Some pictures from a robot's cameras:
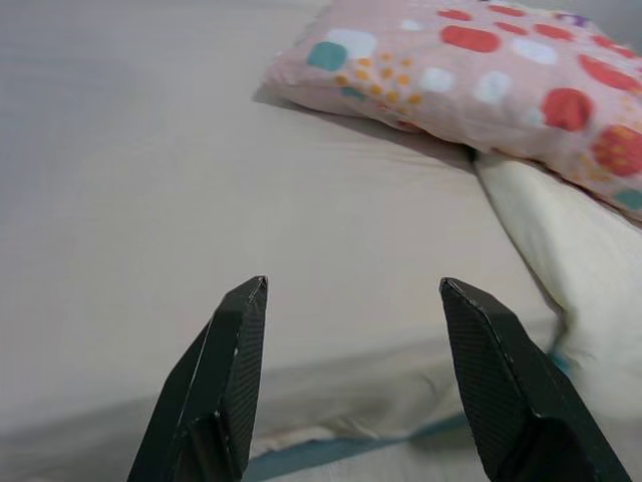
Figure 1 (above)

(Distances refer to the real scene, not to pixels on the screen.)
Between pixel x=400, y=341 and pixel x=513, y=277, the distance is 16.7cm.
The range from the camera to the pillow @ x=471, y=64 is 51.4cm.
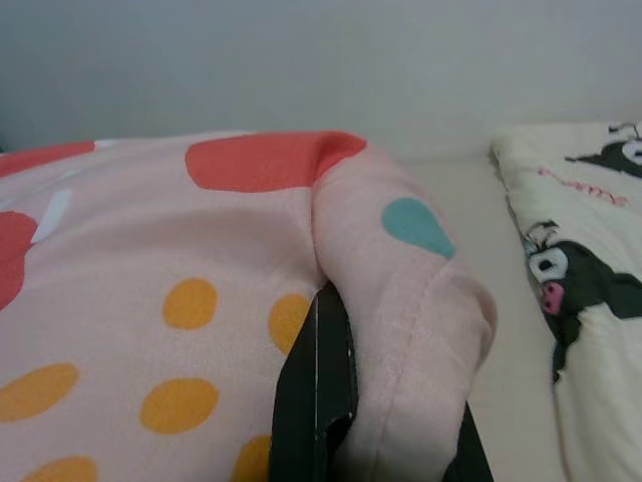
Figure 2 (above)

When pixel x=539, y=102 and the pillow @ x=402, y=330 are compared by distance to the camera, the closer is the pillow @ x=402, y=330.
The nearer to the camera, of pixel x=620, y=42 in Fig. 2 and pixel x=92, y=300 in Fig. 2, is pixel x=92, y=300 in Fig. 2.
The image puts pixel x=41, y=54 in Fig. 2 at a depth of 83.0cm.
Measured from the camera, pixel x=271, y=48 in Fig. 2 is 82.1cm away.
